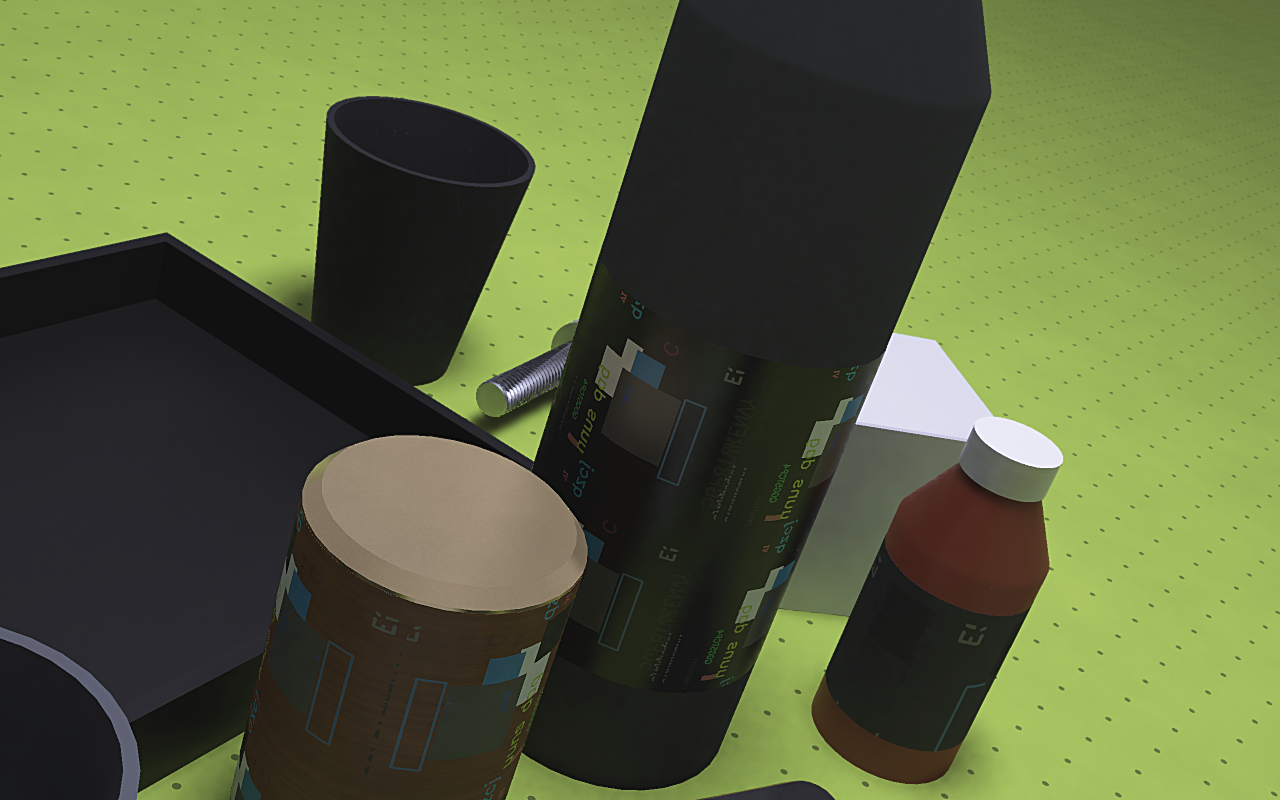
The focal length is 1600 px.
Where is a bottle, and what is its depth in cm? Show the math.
Pixel: (941, 608)
Endpoints: (861, 769), (1027, 426)
Apparent size = sqrt((1027 - 861)**2 + (769 - 426)**2) = 381 px
Actual size ~ 12.9 cm
Distance = focal length * actual size / apparent size = 1600 * 12.9 / 381 = 54.2 cm
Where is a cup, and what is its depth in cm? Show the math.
Pixel: (410, 227)
Endpoints: (320, 197), (489, 271)
Apparent size = sqrt((489 - 320)**2 + (271 - 197)**2) = 184 px
Actual size ~ 7.5 cm
Distance = focal length * actual size / apparent size = 1600 * 7.5 / 184 = 65.2 cm
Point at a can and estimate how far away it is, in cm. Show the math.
Pixel: (410, 626)
Endpoints: (275, 603), (549, 669)
Apparent size = sqrt((549 - 275)**2 + (669 - 603)**2) = 282 px
Actual size ~ 7.1 cm
Distance = focal length * actual size / apparent size = 1600 * 7.1 / 282 = 40.3 cm
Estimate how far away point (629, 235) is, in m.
0.440
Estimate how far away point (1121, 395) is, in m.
0.919
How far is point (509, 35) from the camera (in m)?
1.183
